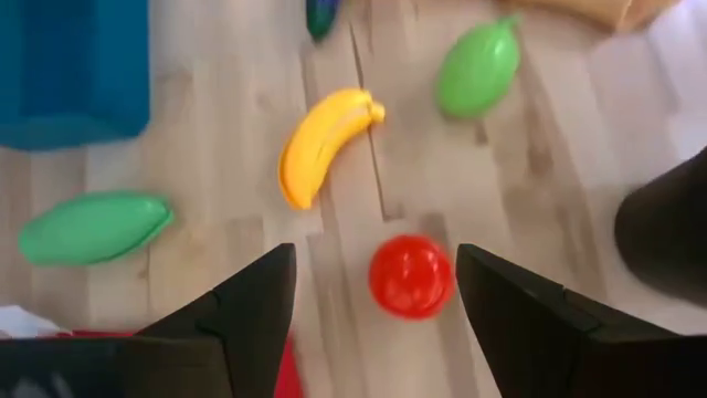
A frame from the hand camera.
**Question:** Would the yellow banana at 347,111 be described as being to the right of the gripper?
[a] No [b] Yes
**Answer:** [a] No

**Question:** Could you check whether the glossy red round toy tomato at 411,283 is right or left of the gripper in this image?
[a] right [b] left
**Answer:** [a] right

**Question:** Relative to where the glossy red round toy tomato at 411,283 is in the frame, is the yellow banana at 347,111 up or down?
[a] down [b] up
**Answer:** [b] up

